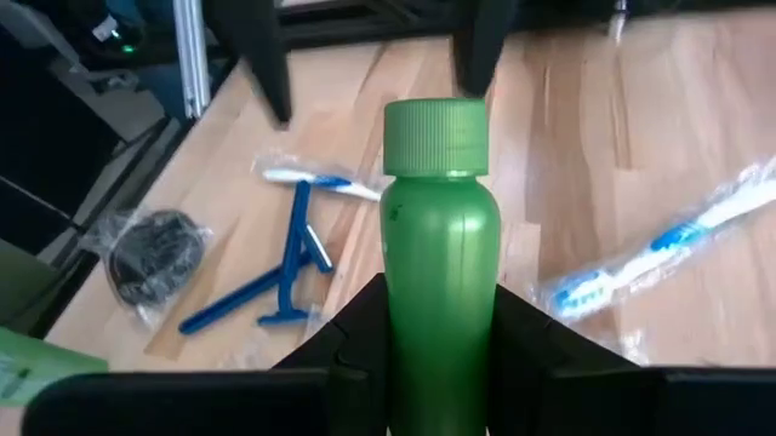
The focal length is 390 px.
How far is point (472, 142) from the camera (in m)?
0.078
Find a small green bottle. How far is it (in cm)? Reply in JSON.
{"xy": [439, 230], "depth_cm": 7.4}
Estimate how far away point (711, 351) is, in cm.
19.1
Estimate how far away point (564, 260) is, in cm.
23.6
